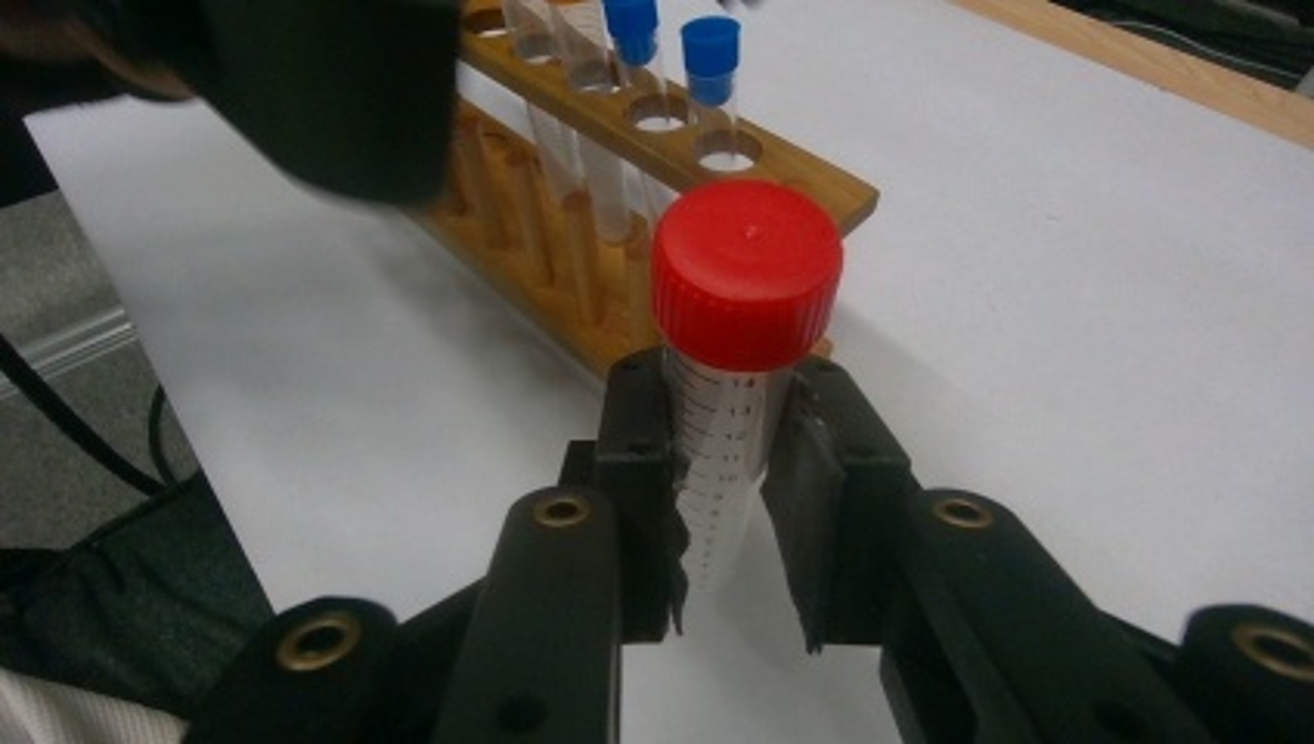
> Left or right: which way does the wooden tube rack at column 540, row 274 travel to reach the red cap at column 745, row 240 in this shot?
Right
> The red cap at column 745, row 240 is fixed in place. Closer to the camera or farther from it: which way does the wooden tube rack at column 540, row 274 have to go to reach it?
Closer
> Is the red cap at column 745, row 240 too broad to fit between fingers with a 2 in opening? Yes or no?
No
